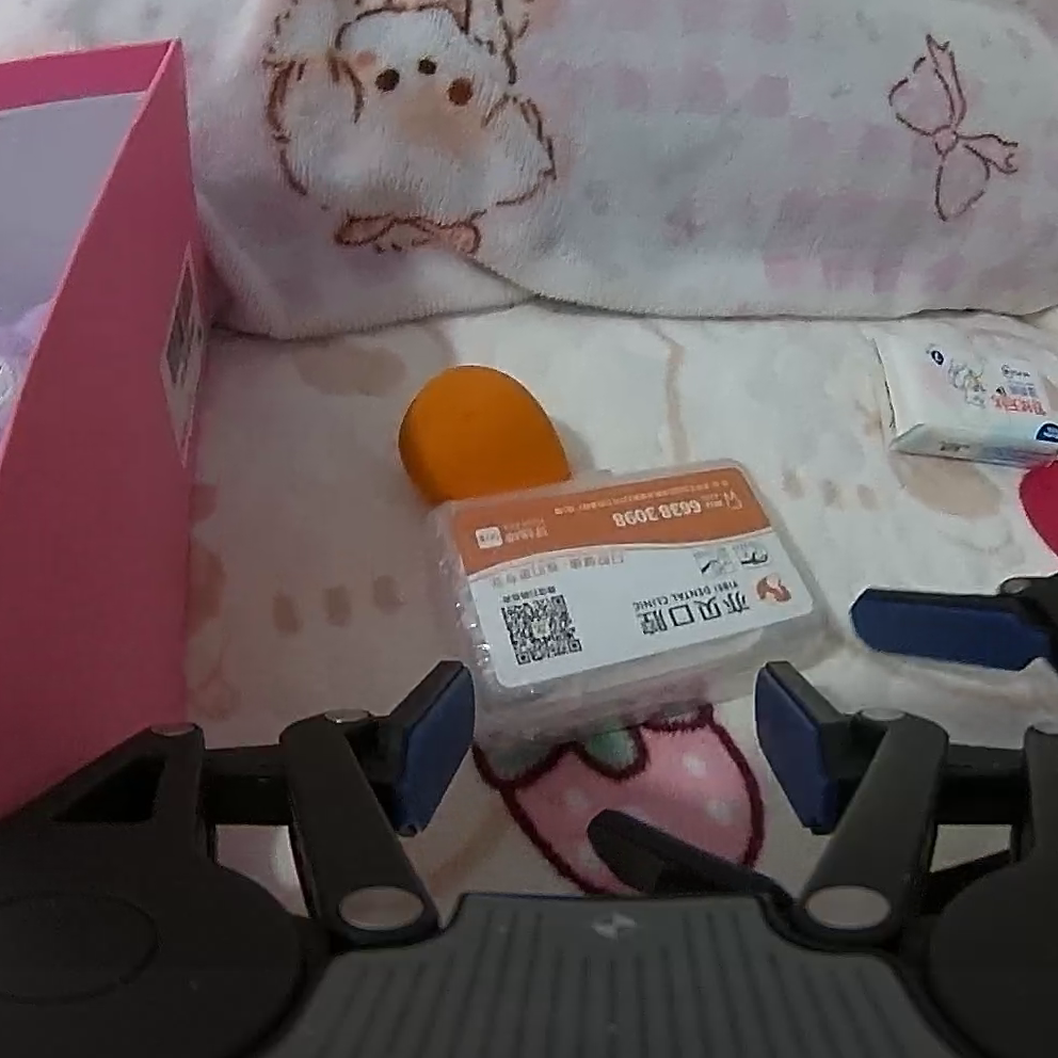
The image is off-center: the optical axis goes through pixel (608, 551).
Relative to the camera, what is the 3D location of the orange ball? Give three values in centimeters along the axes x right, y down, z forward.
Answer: -3.5, -1.4, 20.0
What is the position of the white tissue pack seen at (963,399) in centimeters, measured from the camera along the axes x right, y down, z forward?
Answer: 13.3, -3.5, 27.7
